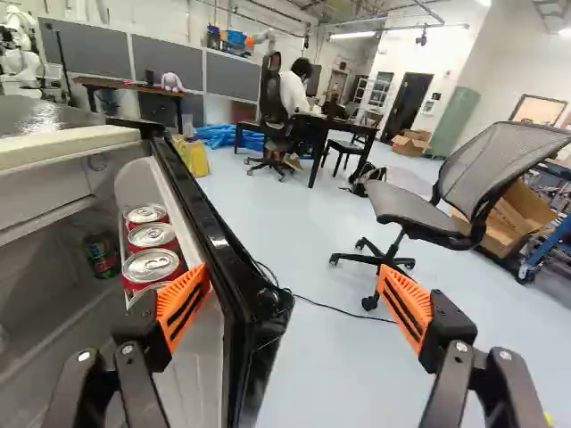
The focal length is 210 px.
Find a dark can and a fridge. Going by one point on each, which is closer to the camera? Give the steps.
Dark can: pixel (100, 245), depth ≈ 51.2 cm
Fridge: pixel (76, 167), depth ≈ 38.9 cm
Depths: 38.9 < 51.2
Answer: fridge
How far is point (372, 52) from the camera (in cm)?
675.4
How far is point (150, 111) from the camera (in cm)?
286.7
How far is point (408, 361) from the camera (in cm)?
97.5
